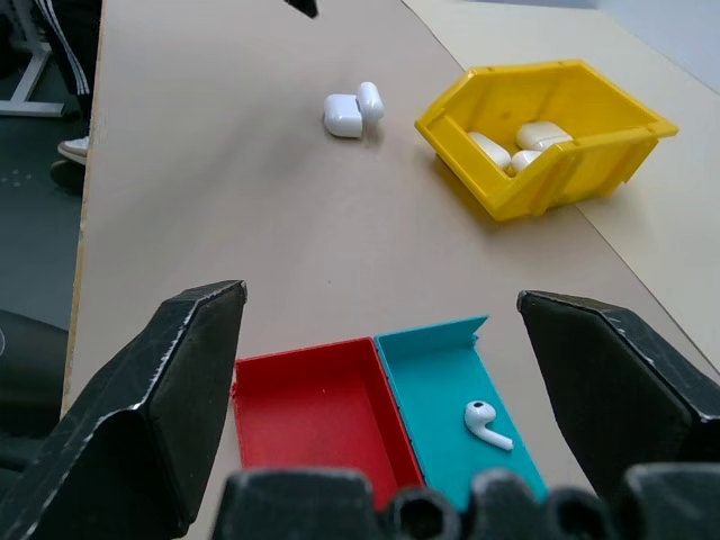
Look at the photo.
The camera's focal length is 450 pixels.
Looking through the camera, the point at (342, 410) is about 9.2 inches away.
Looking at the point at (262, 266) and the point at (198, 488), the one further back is the point at (262, 266).
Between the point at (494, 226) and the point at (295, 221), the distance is 6.2 inches.
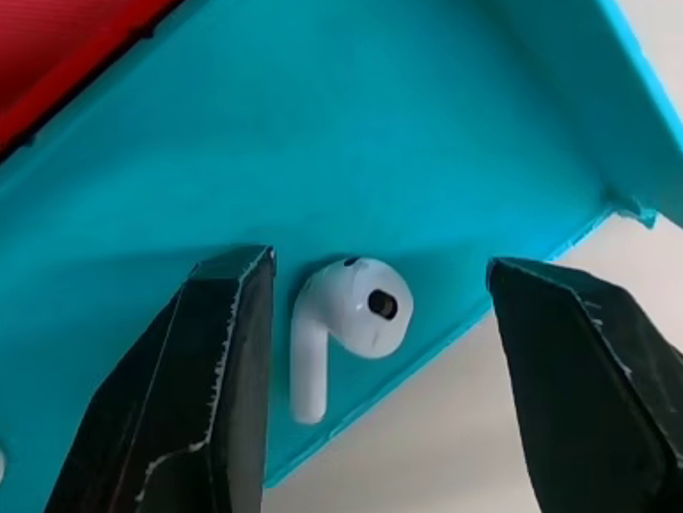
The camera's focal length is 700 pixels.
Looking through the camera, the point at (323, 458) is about 4.9 inches away.
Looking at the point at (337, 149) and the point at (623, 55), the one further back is the point at (337, 149).
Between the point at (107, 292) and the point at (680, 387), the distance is 3.1 inches.
